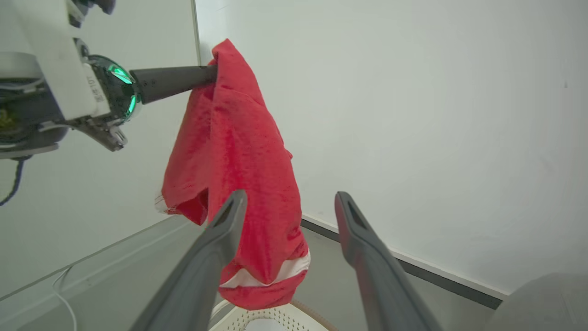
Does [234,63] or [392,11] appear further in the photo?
[392,11]

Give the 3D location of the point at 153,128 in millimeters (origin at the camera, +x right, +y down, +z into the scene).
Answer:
(-429, -170, 680)

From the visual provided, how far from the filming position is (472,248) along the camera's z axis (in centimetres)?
60.8

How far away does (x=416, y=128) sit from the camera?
1.958 feet

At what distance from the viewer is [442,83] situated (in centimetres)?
53.0

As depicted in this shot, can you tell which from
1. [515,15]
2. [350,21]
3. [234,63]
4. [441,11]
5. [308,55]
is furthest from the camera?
[308,55]

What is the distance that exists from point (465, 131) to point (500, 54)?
6.73 inches

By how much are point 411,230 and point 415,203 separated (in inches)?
3.65

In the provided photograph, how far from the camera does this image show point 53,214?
53.2 centimetres

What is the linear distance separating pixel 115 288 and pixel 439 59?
1.036m

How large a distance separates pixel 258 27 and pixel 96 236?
0.865 m

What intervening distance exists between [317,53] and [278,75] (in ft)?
0.586

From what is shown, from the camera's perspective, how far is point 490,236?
57.0 cm

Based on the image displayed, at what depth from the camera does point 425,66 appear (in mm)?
539

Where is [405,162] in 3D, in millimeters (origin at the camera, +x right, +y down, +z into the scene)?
(327, -63, 646)

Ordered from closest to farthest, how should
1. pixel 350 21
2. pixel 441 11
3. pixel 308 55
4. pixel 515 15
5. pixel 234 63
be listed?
1. pixel 234 63
2. pixel 515 15
3. pixel 441 11
4. pixel 350 21
5. pixel 308 55

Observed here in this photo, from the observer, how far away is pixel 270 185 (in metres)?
0.176

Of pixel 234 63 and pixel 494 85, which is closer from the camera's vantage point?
pixel 234 63

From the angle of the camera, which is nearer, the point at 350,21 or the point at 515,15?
the point at 515,15

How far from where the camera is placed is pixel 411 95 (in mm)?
579

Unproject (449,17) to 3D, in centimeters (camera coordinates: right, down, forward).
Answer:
(35.1, -37.4, 47.7)

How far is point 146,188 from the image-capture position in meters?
0.714

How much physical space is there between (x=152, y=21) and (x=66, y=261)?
698 mm
